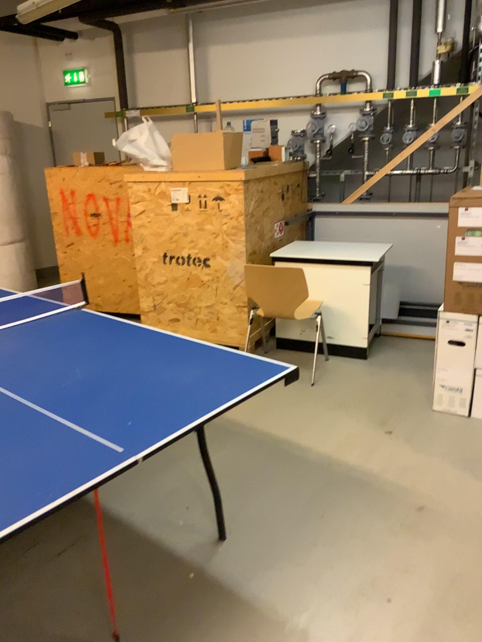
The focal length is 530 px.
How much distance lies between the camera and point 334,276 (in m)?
3.85

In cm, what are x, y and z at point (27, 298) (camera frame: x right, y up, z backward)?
(-115, 8, -287)

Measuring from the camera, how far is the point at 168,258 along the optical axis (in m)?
4.11

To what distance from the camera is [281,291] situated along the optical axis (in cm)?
344

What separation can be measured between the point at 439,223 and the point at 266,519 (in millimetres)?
3292

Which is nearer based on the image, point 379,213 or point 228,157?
point 228,157

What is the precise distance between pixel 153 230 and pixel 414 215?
231cm

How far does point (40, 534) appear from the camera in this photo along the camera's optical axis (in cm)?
223

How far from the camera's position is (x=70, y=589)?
6.39ft

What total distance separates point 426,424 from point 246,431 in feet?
3.33

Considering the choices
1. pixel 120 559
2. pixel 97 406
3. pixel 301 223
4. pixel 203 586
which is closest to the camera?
pixel 97 406

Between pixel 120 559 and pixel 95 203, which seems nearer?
pixel 120 559

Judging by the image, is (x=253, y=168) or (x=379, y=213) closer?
(x=253, y=168)

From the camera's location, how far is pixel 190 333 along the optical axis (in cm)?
422

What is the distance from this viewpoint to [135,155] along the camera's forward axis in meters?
3.91

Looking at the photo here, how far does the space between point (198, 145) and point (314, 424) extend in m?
2.14

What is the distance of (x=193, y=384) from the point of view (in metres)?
1.85

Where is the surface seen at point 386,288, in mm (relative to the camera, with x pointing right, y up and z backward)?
(1297, 226, -4711)

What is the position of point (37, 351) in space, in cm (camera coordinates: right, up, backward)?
(-84, -15, -221)

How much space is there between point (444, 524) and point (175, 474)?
124 centimetres

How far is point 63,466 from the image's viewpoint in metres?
1.38

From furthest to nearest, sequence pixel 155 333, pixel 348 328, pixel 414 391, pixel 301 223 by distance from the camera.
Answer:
pixel 301 223
pixel 348 328
pixel 414 391
pixel 155 333

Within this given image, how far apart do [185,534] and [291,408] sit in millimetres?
1217
